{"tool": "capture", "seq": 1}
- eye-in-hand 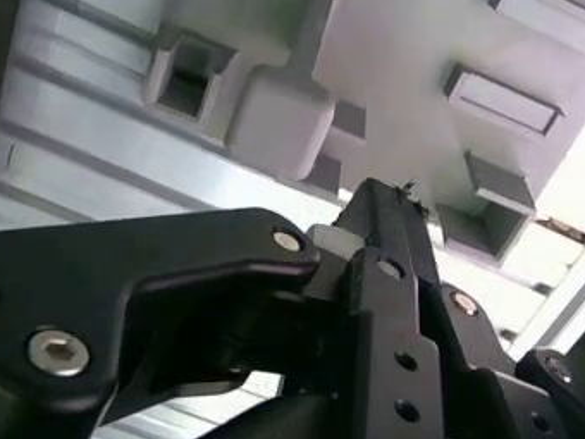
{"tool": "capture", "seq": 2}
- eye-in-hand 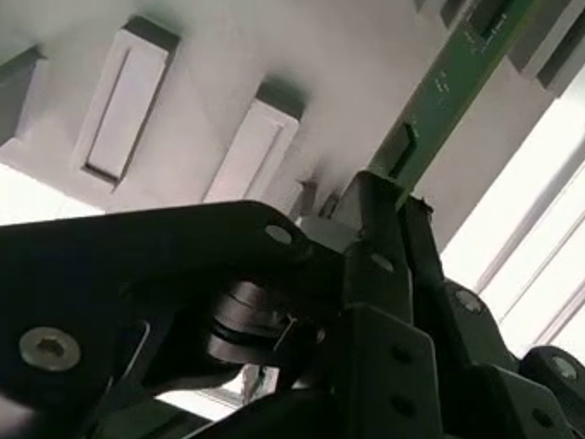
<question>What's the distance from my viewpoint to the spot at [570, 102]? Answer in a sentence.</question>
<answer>The z-distance from the camera to the spot at [570, 102] is 23.7 centimetres.</answer>
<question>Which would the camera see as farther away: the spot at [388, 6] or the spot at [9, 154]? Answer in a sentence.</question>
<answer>Between the spot at [9, 154] and the spot at [388, 6], the one that lies farther from the camera is the spot at [9, 154].</answer>
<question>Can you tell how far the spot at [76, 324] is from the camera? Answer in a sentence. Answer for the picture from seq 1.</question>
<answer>The estimated depth of the spot at [76, 324] from the camera is 7.7 centimetres.</answer>
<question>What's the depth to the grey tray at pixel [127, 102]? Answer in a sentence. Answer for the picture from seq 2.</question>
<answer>In camera coordinates, the grey tray at pixel [127, 102] has a depth of 23.5 centimetres.</answer>
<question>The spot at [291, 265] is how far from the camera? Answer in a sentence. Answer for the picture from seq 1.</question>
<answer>Looking through the camera, the spot at [291, 265] is about 10.8 centimetres away.</answer>
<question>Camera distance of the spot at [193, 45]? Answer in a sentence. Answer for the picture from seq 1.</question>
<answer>From where the picture was taken, the spot at [193, 45] is about 33.6 centimetres away.</answer>
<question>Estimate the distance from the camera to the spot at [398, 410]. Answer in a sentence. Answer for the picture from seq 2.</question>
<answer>Seen from the camera, the spot at [398, 410] lies at a depth of 8.2 centimetres.</answer>
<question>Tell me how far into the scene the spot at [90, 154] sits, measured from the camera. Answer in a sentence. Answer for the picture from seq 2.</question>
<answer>The estimated depth of the spot at [90, 154] from the camera is 24.7 centimetres.</answer>
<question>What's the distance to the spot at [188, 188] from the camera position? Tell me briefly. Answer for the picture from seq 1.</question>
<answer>The spot at [188, 188] is at a depth of 39.5 centimetres.</answer>
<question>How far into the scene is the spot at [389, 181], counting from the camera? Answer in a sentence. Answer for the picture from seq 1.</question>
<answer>By my estimate, the spot at [389, 181] is 37.2 centimetres from the camera.</answer>
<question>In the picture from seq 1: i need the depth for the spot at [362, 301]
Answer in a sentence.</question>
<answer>The camera is separated from the spot at [362, 301] by 10.3 centimetres.</answer>
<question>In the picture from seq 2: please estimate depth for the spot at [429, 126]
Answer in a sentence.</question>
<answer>In camera coordinates, the spot at [429, 126] has a depth of 15.4 centimetres.</answer>
